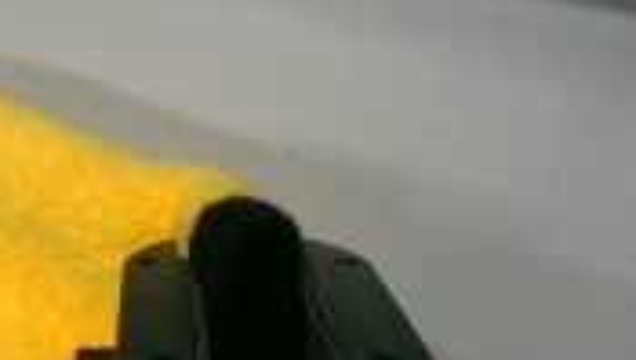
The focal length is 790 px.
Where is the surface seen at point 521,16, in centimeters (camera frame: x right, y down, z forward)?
(3.1, -2.5, 13.3)

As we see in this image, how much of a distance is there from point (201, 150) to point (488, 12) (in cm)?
5.1

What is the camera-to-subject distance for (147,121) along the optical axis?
144mm

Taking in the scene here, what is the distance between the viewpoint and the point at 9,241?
117 mm

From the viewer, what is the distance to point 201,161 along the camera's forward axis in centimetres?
13.6

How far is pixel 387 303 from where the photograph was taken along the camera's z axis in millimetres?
84

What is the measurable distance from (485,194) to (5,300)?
73 mm

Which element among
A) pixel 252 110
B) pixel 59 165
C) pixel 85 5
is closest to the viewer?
pixel 59 165

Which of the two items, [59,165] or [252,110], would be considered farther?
[252,110]

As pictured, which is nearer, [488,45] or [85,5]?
[488,45]

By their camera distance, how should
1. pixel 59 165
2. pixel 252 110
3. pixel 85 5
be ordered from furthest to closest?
pixel 85 5, pixel 252 110, pixel 59 165

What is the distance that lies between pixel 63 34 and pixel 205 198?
0.251ft

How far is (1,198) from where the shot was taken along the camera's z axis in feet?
0.392

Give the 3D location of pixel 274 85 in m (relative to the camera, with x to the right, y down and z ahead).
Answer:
(-0.008, -0.016, 0.140)

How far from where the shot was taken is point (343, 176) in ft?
0.420

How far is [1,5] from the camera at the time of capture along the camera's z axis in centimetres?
17.0

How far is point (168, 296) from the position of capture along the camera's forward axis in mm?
84

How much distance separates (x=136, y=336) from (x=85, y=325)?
1.29 inches

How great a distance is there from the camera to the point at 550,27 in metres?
0.131

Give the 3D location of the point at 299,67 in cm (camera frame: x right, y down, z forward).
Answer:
(-0.4, -1.9, 14.0)

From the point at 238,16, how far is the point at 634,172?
0.236ft

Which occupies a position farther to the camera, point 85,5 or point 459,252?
point 85,5
